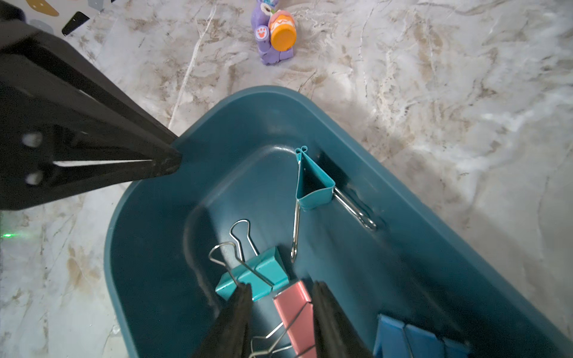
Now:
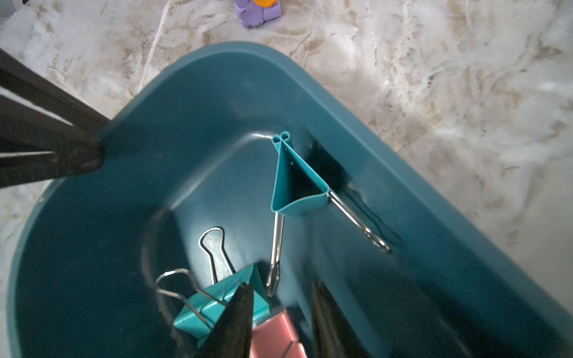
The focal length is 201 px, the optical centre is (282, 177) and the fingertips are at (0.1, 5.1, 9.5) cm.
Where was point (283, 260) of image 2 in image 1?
[299, 241]
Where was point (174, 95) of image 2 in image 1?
[223, 120]
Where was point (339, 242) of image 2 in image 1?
[339, 227]
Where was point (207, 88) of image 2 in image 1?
[245, 115]
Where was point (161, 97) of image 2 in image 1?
[214, 121]
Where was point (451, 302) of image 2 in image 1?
[419, 264]
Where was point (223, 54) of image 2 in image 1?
[260, 94]
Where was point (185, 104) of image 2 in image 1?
[229, 126]
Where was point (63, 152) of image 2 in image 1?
[159, 160]
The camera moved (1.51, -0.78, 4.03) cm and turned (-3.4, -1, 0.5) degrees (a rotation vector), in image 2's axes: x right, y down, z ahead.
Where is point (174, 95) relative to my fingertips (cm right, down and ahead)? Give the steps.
In image 1: (223, 120)
Lens distortion: small
Corrected for the turn = (223, 120) rotated by (3.4, 1, -0.5) degrees = (225, 108)
Parallax in x = 225 - 174 = 51 px
Pixels from centre = 225 - 282 = -57 px
Depth = (focal length * move right - pixels from centre * move ahead) / parallax = (201 * 1.51 - (-57) * 4.03) / 51 = (303.51 - (-229.71)) / 51 = 533.22 / 51 = 10.5 cm
Right of the camera ~ -5.7 cm
Down from the camera ~ -4.0 cm
From the fingertips = (right, down, depth) - fingertips = (-5.7, -4.0, 10.5) - (0.1, 5.1, 9.5) = (-5.8, -9.1, 1.0) cm
If I closed now, would that point be between the fingertips? no
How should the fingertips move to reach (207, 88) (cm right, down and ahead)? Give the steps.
In image 1: (245, 115)
Lens distortion: small
Corrected for the turn = (245, 115) rotated by (3.4, 1, -0.5) degrees = (247, 102)
Parallax in x = 247 - 207 = 40 px
Pixels from centre = 247 - 282 = -35 px
Depth = (focal length * move right - pixels from centre * move ahead) / parallax = (201 * 1.51 - (-35) * 4.03) / 40 = (303.51 - (-141.05)) / 40 = 444.56 / 40 = 11.1 cm
Right of the camera ~ -4.1 cm
Down from the camera ~ -4.6 cm
From the fingertips = (right, down, depth) - fingertips = (-4.1, -4.6, 11.1) - (0.1, 5.1, 9.5) = (-4.2, -9.7, 1.6) cm
If I closed now, would that point be between the fingertips? no
